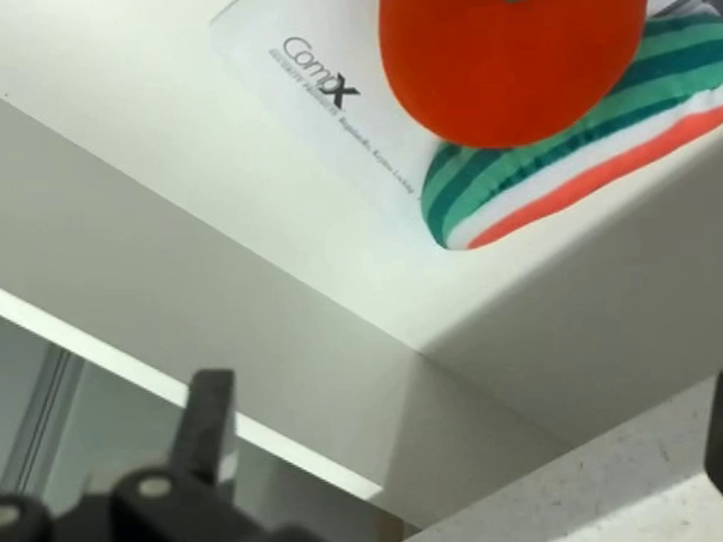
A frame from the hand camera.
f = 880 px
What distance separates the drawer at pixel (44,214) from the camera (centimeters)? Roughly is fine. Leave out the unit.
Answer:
35
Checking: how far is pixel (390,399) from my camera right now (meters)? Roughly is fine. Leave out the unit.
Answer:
0.44
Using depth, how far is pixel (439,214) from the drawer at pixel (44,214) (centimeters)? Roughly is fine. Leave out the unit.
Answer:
16
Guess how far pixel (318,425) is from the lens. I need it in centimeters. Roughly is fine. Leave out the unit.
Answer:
39
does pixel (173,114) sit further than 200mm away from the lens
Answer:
yes
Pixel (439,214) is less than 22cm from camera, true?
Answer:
no
